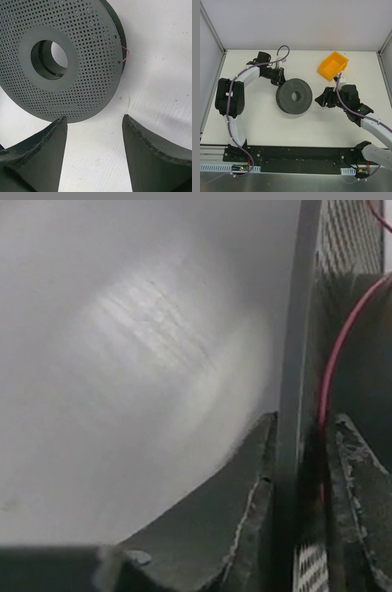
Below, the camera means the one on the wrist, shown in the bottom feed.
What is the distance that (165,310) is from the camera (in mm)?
225

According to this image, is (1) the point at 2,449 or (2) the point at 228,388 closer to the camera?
(1) the point at 2,449

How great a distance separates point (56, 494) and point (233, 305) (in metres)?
0.083

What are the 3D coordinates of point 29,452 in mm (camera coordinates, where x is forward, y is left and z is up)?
(210, 46, -16)

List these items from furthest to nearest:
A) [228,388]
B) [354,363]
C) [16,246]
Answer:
[228,388] → [16,246] → [354,363]

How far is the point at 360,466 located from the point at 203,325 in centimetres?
13.5

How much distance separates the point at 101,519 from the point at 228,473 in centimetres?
13.0

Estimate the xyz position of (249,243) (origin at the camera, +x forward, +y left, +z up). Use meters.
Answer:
(0.239, -0.019, 0.053)

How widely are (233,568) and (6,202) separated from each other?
0.149m

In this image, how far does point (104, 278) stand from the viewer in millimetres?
211

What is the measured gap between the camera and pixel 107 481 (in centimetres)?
22.8

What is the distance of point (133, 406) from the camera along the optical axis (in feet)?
0.743

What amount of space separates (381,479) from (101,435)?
0.134 m

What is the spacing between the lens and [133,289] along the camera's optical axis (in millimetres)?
217

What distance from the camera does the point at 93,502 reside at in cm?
22.6

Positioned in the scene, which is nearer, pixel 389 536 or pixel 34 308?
pixel 389 536

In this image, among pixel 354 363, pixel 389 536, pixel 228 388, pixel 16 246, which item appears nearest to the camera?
pixel 389 536

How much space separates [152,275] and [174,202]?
24 millimetres

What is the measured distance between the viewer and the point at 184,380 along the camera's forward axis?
0.236 m

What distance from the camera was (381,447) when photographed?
0.531 ft

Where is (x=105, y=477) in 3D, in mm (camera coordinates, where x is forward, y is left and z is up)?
(227, 27, -25)

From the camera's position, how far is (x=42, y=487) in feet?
0.706

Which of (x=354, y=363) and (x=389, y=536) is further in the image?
(x=354, y=363)
